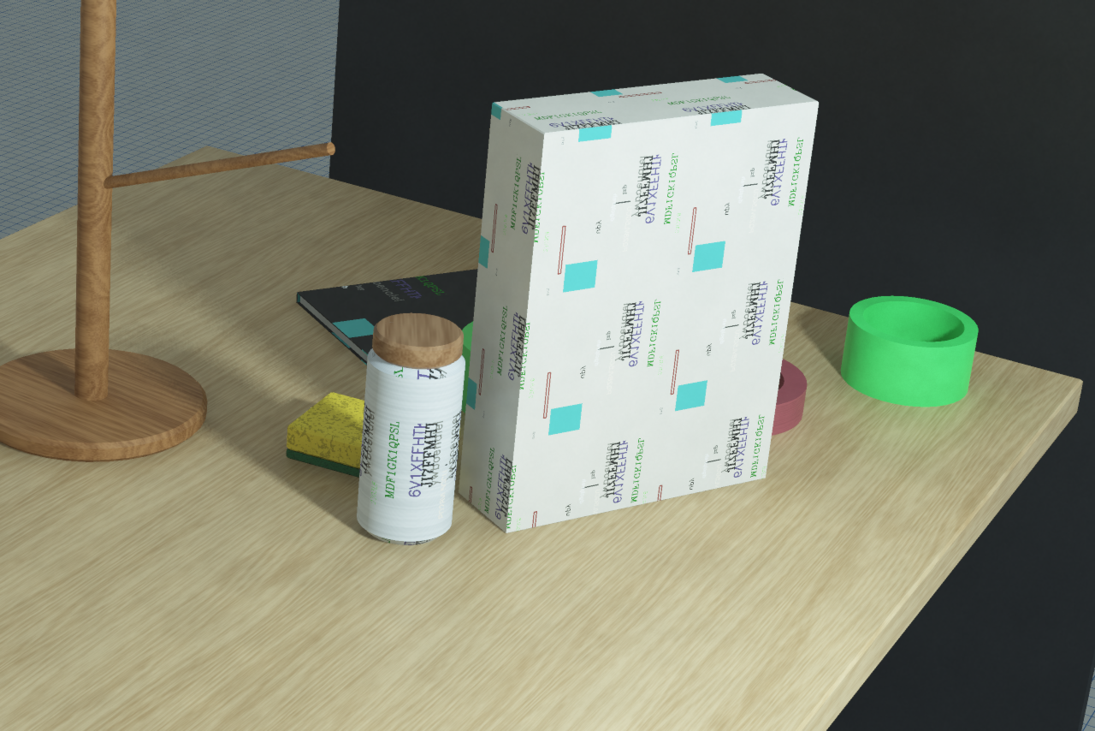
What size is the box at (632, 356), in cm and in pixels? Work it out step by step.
Actual size ≈ 27.9 cm
Opposite edges: (620, 509), (656, 85)
Apparent size = sqrt((656 - 620)^2 + (509 - 85)^2) = 426 px
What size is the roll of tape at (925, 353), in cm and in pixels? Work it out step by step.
Actual size ≈ 9.4 cm
Opposite edges: (845, 340), (972, 362)
Apparent size = sqrt((972 - 845)^2 + (362 - 340)^2) = 129 px
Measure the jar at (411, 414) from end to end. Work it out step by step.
Actual size ≈ 14.6 cm
Opposite edges: (403, 544), (419, 313)
Apparent size = sqrt((419 - 403)^2 + (544 - 313)^2) = 232 px
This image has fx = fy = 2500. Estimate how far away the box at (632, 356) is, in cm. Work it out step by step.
Depth = focal length * actual size / apparent size = 2500 * 27.9 / 426 = 163.7 cm
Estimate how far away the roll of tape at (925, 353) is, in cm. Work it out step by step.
Depth = focal length * actual size / apparent size = 2500 * 9.4 / 129 = 182.2 cm
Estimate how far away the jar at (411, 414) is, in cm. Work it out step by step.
Depth = focal length * actual size / apparent size = 2500 * 14.6 / 232 = 157.3 cm
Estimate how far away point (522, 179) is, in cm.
151.9
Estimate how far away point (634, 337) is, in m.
1.593
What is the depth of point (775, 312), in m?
1.651
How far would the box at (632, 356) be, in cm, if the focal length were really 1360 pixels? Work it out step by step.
Depth = focal length * actual size / apparent size = 1360 * 27.9 / 426 = 89.1 cm
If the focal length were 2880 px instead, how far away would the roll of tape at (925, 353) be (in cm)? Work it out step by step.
Depth = focal length * actual size / apparent size = 2880 * 9.4 / 129 = 209.9 cm
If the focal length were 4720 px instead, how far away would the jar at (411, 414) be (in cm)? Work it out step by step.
Depth = focal length * actual size / apparent size = 4720 * 14.6 / 232 = 297.0 cm
